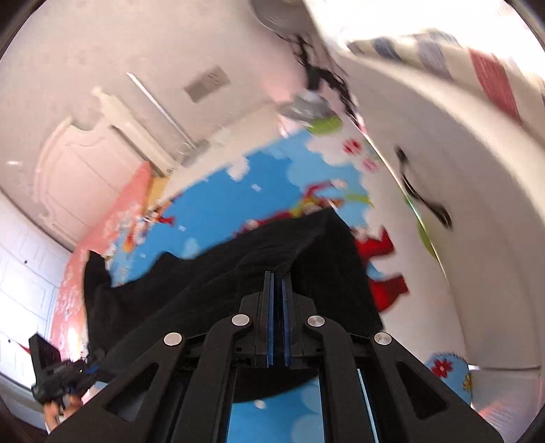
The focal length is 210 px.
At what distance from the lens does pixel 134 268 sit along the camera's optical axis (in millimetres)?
524

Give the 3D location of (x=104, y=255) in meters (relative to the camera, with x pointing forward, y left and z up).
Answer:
(0.794, 0.816, -0.160)

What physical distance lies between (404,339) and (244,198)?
1.212 ft

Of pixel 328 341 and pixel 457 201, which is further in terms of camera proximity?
pixel 457 201

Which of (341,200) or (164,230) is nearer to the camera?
(341,200)

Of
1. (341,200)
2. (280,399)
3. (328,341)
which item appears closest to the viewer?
(328,341)

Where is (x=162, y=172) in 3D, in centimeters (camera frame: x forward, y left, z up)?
(93.5, 54.1, 24.3)

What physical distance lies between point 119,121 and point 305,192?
890 millimetres

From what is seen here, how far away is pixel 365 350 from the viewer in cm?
6.3

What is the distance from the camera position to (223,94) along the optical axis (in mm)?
749

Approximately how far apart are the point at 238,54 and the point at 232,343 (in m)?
0.878

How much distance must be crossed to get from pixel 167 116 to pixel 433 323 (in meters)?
0.990

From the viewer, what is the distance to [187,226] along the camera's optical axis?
48.0 centimetres

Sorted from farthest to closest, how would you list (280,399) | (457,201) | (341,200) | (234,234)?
1. (234,234)
2. (341,200)
3. (280,399)
4. (457,201)

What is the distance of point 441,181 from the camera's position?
141 millimetres

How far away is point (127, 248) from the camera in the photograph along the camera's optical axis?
24.69 inches

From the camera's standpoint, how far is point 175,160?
3.110 feet

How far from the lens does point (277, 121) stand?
638 mm

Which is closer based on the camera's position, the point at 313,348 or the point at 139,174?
the point at 313,348

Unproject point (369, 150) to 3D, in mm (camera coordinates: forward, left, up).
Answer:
(339, -172, 127)

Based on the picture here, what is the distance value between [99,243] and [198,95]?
960 mm

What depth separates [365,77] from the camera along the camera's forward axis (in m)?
0.201

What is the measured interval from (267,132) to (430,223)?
54.6 cm
